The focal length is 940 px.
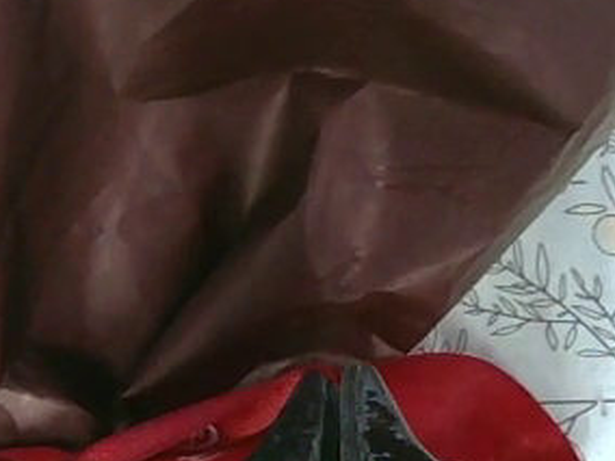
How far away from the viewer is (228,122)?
0.560 feet

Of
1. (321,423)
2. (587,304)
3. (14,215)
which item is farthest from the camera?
(587,304)

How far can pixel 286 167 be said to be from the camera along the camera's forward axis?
17.2 centimetres

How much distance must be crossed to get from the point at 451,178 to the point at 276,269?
3.6 centimetres

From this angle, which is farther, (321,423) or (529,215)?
(529,215)

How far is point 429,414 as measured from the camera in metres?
0.17

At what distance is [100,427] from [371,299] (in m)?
0.06

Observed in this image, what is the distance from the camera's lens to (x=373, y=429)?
0.11 metres

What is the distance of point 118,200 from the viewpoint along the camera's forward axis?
0.566 ft

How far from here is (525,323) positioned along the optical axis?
0.21 m

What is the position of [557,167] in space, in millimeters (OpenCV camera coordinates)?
(44, -11, 163)

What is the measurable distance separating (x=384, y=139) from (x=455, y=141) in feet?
0.04

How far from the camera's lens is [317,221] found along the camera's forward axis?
0.561 ft

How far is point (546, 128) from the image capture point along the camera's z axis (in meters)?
0.16

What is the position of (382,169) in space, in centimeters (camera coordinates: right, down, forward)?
(1.3, -1.1, 16.7)

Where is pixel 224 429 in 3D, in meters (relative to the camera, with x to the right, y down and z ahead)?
(-0.016, 0.038, 0.178)

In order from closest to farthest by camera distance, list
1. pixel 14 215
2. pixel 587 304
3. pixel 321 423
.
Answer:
pixel 321 423
pixel 14 215
pixel 587 304

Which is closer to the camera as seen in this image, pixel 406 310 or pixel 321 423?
pixel 321 423

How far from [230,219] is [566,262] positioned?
0.08 m

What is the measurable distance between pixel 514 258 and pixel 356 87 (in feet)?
0.23

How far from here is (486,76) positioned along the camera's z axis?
15.2 cm

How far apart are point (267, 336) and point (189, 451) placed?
27mm
